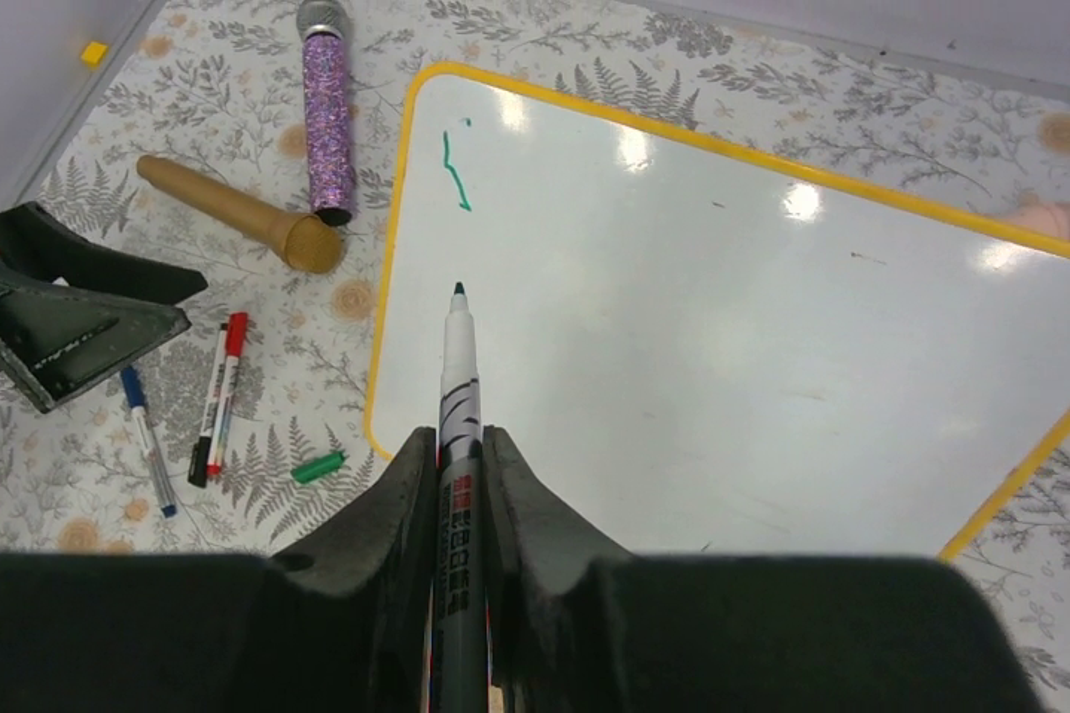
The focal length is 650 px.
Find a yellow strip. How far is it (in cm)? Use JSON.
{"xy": [901, 200], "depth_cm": 27.2}
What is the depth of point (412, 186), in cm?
37.4
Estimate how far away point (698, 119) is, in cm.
55.2
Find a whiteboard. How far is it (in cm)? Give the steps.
Pixel: (783, 362)
Endpoints: (386, 260), (1046, 453)
Size in pixels = √((1046 − 386)² + (453 − 260)²) = 688 px
Real size ≈ 34.8 cm
Distance = focal length × real size ÷ size in pixels = 650 × 34.8 ÷ 688 = 32.9 cm
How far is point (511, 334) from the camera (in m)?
0.387
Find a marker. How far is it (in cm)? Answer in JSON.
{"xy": [459, 609], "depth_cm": 10.2}
